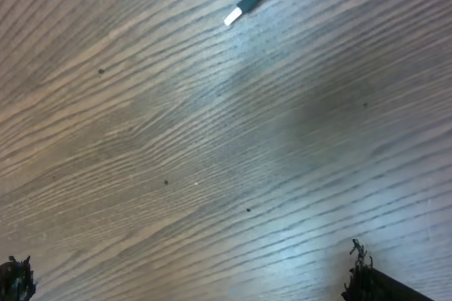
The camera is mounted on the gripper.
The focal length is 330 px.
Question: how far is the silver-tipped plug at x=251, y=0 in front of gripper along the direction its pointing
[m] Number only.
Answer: 0.170

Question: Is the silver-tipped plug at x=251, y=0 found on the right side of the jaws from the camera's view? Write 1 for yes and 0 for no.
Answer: 1

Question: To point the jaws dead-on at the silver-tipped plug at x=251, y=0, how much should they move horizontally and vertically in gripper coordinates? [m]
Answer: 0.039 right; 0.080 up

